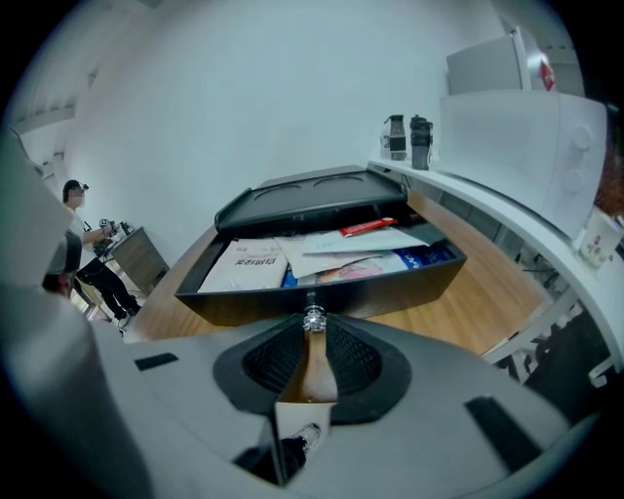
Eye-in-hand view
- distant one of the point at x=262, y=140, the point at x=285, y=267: The point at x=262, y=140
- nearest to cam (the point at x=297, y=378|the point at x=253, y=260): The point at x=297, y=378
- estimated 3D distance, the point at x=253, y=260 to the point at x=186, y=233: 147 centimetres
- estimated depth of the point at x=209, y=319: 13 centimetres
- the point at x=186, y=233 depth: 111 centimetres
